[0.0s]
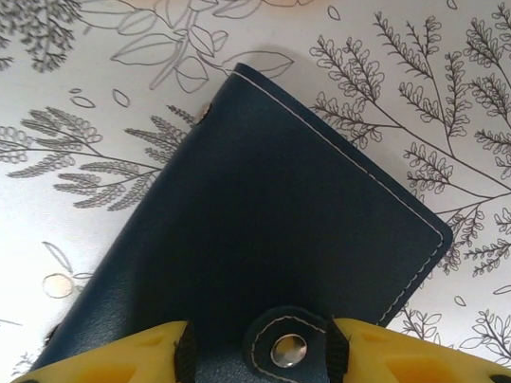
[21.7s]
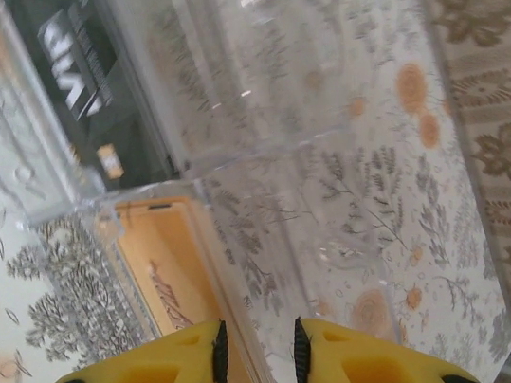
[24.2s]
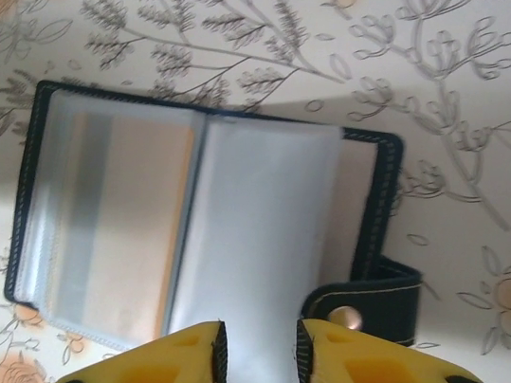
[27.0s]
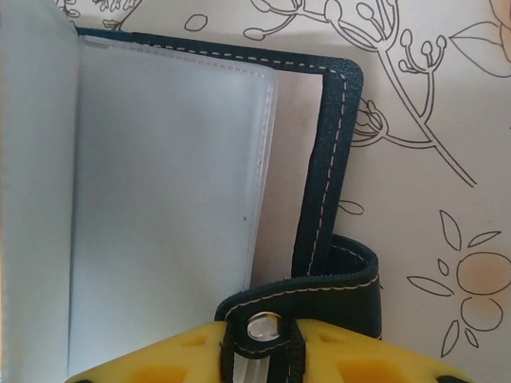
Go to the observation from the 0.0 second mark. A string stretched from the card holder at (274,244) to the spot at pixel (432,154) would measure 6 centimetres.
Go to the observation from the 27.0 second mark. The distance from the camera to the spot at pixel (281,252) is 10 centimetres.
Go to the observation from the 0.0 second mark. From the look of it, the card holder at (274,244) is 10 centimetres from the camera.
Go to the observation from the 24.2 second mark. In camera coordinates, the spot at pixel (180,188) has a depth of 14 centimetres.
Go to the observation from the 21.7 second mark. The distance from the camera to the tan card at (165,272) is 14 centimetres.
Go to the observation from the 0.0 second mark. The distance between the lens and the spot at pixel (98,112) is 10 centimetres.
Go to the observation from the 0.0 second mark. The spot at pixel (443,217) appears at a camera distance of 12 centimetres.
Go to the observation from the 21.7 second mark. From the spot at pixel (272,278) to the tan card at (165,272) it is 4 centimetres.
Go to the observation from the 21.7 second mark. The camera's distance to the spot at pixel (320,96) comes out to 25 centimetres.
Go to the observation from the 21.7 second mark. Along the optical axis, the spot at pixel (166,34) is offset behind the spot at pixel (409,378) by 5 centimetres.
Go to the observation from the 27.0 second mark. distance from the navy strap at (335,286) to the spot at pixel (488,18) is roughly 7 centimetres
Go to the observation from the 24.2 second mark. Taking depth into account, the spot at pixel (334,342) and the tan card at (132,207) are 10 centimetres apart.
